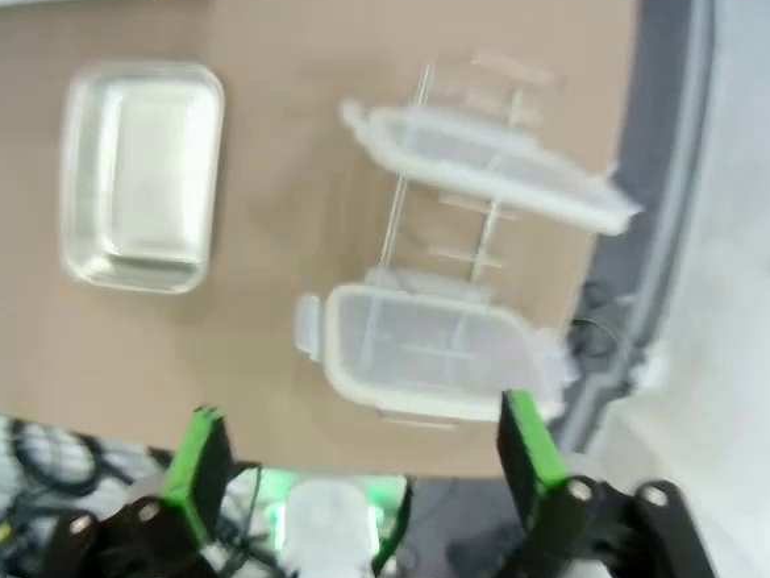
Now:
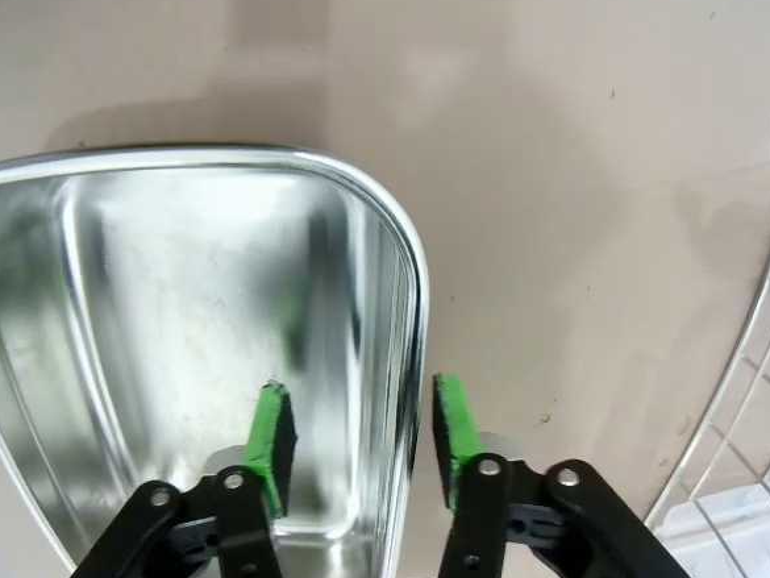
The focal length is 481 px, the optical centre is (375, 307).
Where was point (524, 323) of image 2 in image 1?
[277, 147]
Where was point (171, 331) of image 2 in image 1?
[138, 144]
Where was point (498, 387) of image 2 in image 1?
[267, 178]
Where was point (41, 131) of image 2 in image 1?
[105, 60]
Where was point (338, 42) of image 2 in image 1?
[216, 41]
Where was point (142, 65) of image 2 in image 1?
[150, 42]
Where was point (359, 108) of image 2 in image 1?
[220, 63]
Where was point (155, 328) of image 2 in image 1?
[132, 143]
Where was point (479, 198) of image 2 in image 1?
[258, 95]
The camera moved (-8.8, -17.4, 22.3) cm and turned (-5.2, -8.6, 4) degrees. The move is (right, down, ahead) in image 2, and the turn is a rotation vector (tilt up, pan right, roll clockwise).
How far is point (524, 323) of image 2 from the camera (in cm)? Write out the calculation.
In image 1: (277, 147)
Lens distortion: too large to triangulate
Depth: about 16.3 cm
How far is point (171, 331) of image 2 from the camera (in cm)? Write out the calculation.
In image 1: (138, 144)
Lens distortion: too large to triangulate
Depth: about 16.3 cm
